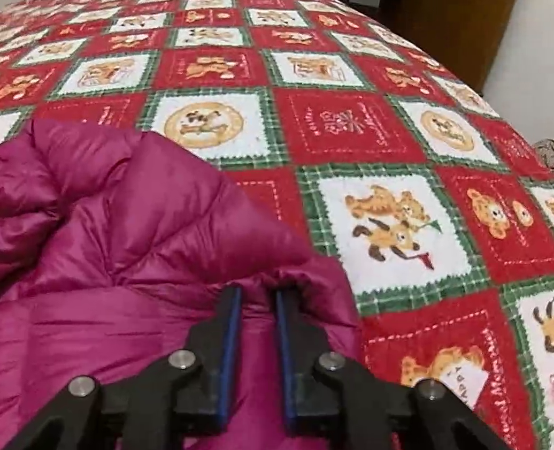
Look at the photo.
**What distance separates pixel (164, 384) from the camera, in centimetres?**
6.3 cm

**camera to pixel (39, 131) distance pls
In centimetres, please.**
13.5 cm

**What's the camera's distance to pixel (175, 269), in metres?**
0.110 m

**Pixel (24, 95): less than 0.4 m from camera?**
yes

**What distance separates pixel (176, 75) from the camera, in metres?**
0.246 m

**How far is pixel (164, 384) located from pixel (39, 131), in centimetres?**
15.0 cm

